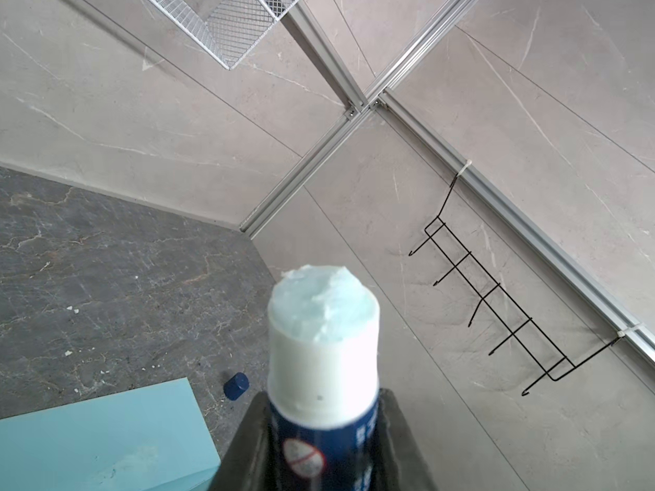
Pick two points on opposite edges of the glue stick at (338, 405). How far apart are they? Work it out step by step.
True size ≈ 2.2 cm
Opposite edges: (270, 405), (376, 405)
Apparent size = 376 - 270 = 106 px
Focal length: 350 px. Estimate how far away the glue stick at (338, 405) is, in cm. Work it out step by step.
Distance from the camera = focal length × true size / apparent size = 350 × 2.2 / 106 = 7.3 cm
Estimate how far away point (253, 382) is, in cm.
53.3
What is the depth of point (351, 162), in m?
0.87
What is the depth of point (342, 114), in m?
0.86
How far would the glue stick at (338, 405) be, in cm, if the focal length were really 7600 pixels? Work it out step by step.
Distance from the camera = focal length × true size / apparent size = 7600 × 2.2 / 106 = 157.7 cm
